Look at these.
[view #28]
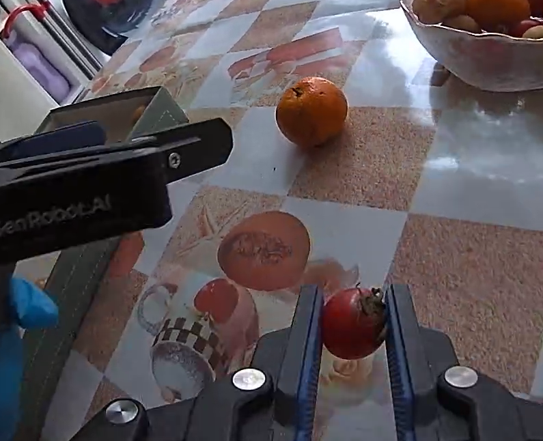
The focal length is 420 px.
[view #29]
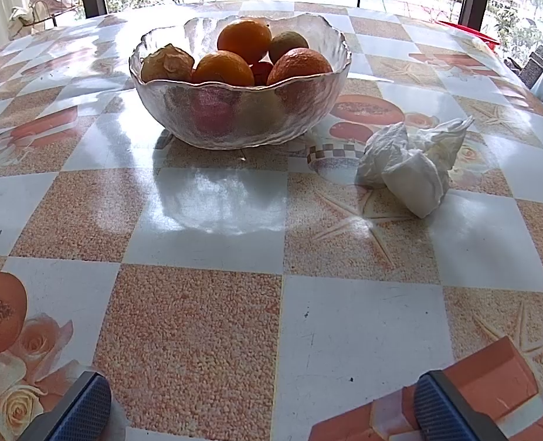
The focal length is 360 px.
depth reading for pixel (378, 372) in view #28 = 5.7 inches
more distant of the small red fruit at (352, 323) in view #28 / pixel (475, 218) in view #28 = Pixel (475, 218) in view #28
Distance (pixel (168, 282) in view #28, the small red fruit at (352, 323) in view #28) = 5.5 inches
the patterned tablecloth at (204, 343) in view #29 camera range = 4.6 inches
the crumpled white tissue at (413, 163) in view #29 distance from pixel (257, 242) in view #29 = 2.9 inches
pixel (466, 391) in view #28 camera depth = 2.7 inches
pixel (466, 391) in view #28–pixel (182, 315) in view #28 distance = 6.4 inches
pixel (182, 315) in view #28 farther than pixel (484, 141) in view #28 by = 1.3 inches
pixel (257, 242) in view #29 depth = 5.8 inches
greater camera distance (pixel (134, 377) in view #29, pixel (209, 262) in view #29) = Pixel (209, 262) in view #29
